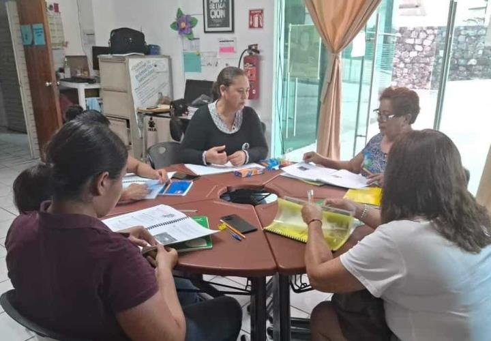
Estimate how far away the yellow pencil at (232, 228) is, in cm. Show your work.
Edges: (219, 220), (245, 238)
Real span parallel to the image plane ≈ 11.4 cm
Span in pixels = √((245 − 219)² + (238 − 220)²) = 32 px
Focal length ≈ 380 px
Depth = focal length × real span / span in pixels = 380 × 11.4 / 32 = 135.4 cm
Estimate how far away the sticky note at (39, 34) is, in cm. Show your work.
Edges: (37, 23), (40, 45)
Real span parallel to the image plane ≈ 25.8 cm
Span in pixels = √((40 − 37)² + (45 − 23)²) = 22 px
Depth = focal length × real span / span in pixels = 380 × 25.8 / 22 = 445.6 cm
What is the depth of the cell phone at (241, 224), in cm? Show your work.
Edges: (220, 218), (256, 229)
Real span parallel to the image plane ≈ 14.4 cm
Span in pixels = √((256 − 220)² + (229 − 218)²) = 38 px
Depth = focal length × real span / span in pixels = 380 × 14.4 / 38 = 144.0 cm
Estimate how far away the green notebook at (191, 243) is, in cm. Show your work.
Edges: (171, 245), (212, 245)
Real span parallel to the image plane ≈ 13.9 cm
Span in pixels = 212 − 171 = 41 px
Depth = focal length × real span / span in pixels = 380 × 13.9 / 41 = 128.8 cm
